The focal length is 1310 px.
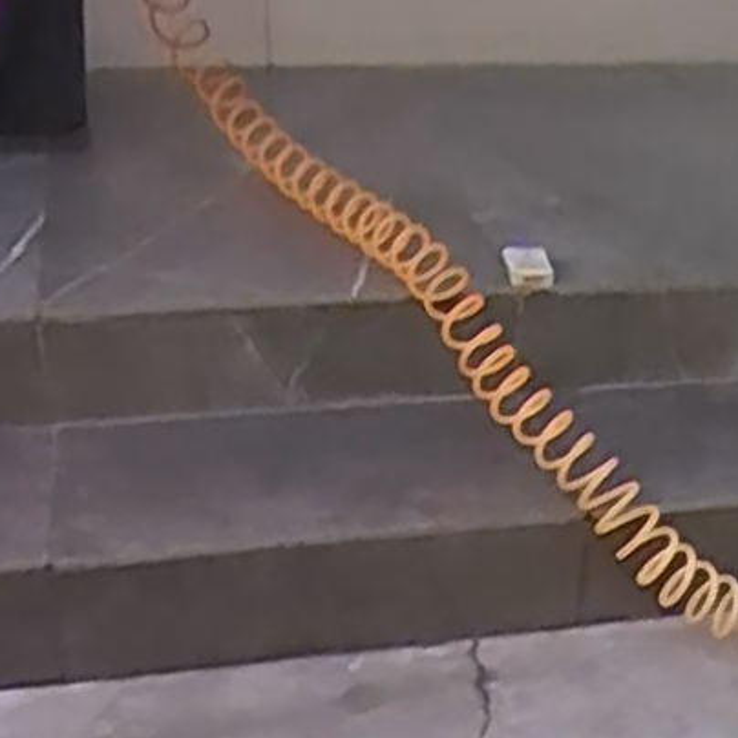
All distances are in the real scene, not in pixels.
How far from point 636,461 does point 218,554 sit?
18.41 inches

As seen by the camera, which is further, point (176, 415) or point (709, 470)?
point (176, 415)

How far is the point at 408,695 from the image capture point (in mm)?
1389

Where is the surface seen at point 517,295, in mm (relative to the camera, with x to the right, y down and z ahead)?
(183, -91, 1613)

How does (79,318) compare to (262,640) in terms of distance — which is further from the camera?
(79,318)

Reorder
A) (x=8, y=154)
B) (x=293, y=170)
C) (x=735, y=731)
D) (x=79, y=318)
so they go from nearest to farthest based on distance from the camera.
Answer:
(x=735, y=731), (x=79, y=318), (x=293, y=170), (x=8, y=154)

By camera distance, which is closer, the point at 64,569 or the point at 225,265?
the point at 64,569

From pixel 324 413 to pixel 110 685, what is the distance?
430mm

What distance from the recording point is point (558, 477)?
56.74 inches

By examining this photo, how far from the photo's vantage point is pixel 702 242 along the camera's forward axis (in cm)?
164.4

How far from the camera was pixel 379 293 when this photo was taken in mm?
1618

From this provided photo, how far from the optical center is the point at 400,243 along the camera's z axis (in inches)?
63.57

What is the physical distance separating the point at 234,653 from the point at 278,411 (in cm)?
32.7

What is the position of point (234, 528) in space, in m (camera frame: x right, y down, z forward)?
(-0.142, 0.169, 1.383)

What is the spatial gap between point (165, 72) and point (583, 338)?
0.83 meters

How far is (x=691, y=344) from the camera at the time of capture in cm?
165.4

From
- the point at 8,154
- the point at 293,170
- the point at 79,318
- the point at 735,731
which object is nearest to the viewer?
the point at 735,731

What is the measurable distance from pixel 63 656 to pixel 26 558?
0.12 metres

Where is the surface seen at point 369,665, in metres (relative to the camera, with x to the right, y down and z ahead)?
(0.001, 0.331, 1.441)

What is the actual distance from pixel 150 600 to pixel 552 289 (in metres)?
0.62

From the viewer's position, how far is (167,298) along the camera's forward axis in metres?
1.63

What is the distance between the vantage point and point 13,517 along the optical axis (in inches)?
55.82

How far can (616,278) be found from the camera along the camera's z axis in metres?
1.64
